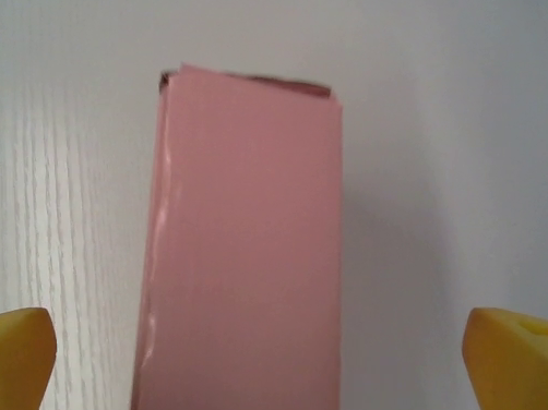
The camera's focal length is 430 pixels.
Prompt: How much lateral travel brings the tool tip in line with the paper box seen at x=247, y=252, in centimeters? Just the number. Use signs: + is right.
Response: -0.3

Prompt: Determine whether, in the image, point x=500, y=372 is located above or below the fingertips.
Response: below

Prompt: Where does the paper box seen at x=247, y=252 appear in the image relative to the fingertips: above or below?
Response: above

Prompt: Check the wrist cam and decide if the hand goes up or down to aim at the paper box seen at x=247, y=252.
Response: up

